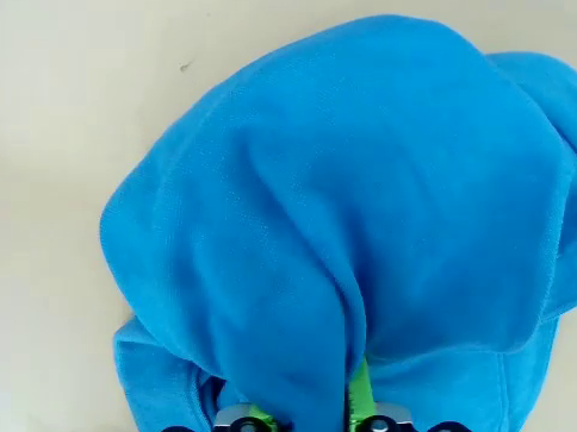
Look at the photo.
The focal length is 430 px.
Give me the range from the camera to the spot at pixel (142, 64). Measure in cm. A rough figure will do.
Around 16 cm.
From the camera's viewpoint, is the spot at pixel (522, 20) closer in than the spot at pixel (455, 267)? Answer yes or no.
No.
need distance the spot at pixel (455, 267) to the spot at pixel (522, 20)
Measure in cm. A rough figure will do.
Around 12 cm.
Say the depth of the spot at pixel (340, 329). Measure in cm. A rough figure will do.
Around 11 cm.
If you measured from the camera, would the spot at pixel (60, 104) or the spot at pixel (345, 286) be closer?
The spot at pixel (345, 286).
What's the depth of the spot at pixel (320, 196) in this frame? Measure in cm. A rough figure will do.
Around 11 cm.
